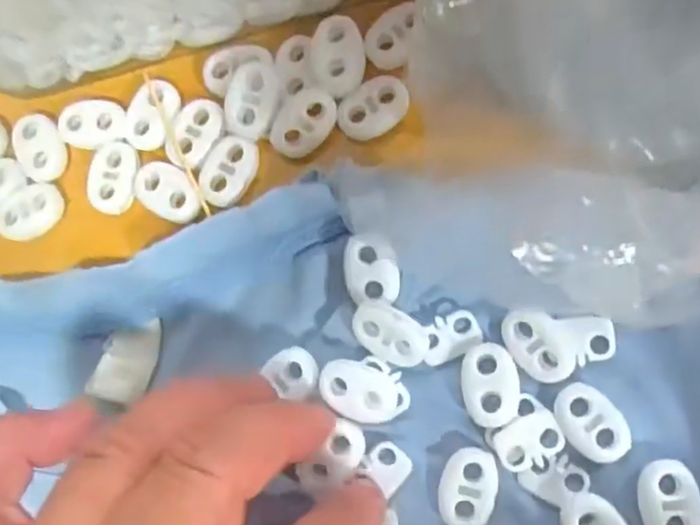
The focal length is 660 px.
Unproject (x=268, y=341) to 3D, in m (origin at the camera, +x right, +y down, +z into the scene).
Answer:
(-0.024, 0.023, 0.196)

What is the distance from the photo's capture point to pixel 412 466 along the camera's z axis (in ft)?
0.602

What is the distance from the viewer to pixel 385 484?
18.3 centimetres

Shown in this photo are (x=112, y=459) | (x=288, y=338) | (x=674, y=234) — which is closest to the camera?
(x=112, y=459)

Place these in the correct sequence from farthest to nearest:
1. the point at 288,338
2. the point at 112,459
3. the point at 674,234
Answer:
the point at 288,338 → the point at 674,234 → the point at 112,459

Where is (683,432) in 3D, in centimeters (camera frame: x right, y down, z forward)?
(8.8, 4.5, 17.0)

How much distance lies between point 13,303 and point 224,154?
3.18 inches

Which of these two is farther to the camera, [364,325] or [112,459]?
[364,325]

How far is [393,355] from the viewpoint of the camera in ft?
0.589

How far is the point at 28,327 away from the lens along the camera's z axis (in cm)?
20.8

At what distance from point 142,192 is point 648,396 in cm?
15.8

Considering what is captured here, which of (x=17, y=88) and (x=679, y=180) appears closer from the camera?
(x=679, y=180)

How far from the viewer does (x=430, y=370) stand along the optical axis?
185mm

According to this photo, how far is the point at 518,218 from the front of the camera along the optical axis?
18.1 centimetres

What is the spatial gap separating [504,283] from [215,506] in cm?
9.6

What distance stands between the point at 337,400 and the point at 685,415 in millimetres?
93

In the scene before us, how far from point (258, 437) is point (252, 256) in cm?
6.4

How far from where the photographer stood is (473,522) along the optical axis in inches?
6.86

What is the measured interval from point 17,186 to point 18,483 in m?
0.103

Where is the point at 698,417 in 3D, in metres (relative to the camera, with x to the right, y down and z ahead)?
(0.091, 0.041, 0.169)

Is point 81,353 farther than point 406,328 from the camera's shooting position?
Yes

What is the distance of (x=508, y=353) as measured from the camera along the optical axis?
0.178 metres

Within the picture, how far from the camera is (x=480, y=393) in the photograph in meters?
0.175
